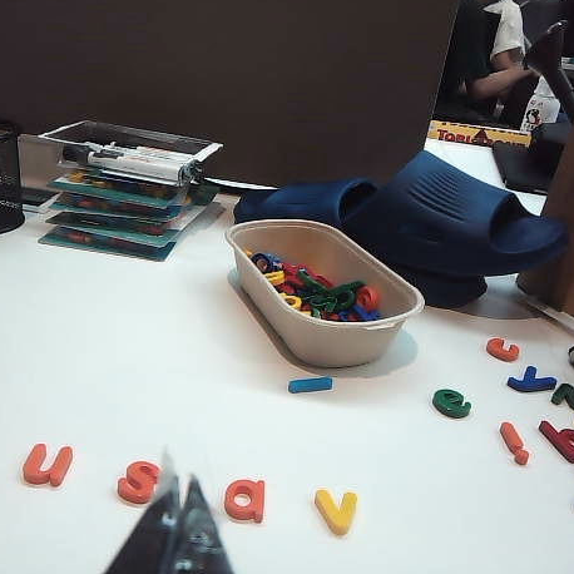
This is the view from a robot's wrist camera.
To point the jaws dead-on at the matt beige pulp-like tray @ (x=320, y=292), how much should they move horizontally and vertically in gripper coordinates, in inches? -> 3.0 inches right, then 7.4 inches down.
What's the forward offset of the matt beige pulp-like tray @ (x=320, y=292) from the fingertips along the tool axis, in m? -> 0.345 meters.
